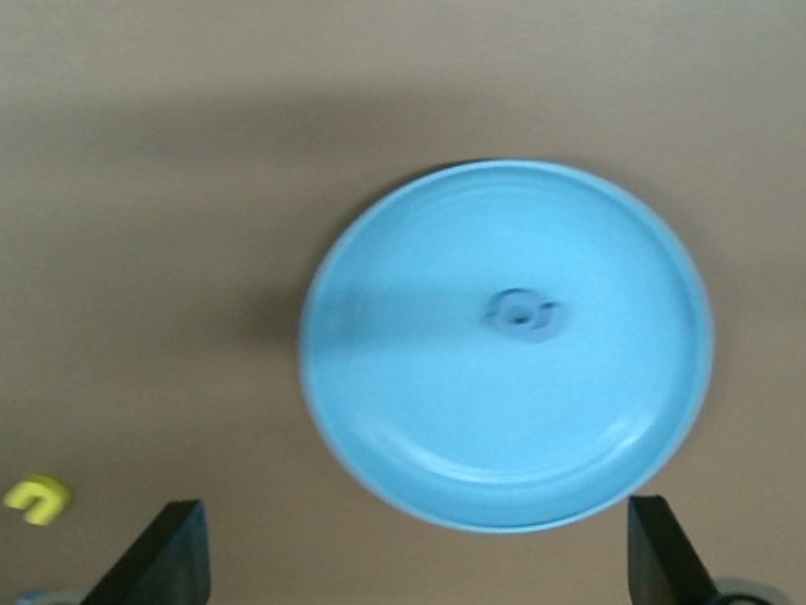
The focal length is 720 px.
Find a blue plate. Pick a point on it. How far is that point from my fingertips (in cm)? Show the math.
Where the fingertips would meet: at (419, 507), depth ≈ 16.4 cm
Blue plate: at (509, 322), depth ≈ 35.9 cm
Forward = object depth - fingertip depth = 35.9 - 16.4 = 19.5 cm
Right of the fingertips ≈ 3.2 cm
Down from the fingertips ≈ -2.2 cm
Straight-line distance = √(forward² + right² + down²) = √(19.5² + 3.2² + (-2.2)²) = 19.9 cm
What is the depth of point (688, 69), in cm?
33.5
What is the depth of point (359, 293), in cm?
35.6
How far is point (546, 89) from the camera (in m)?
0.34
